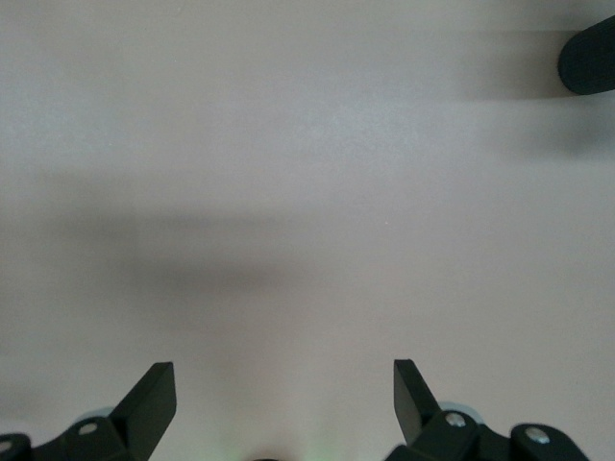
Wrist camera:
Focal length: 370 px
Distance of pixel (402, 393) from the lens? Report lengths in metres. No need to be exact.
Pixel (402, 393) sits about 0.14 metres away.
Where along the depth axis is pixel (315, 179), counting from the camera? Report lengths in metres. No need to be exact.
Roughly 0.60 metres from the viewpoint.
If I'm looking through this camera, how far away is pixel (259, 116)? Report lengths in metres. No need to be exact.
Its depth is about 0.58 metres.
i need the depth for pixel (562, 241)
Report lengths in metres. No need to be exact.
It's roughly 0.62 metres from the lens.
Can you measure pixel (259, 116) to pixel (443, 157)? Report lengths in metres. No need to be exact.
It's about 0.30 metres.
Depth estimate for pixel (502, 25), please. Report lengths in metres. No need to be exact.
It's about 0.56 metres away.
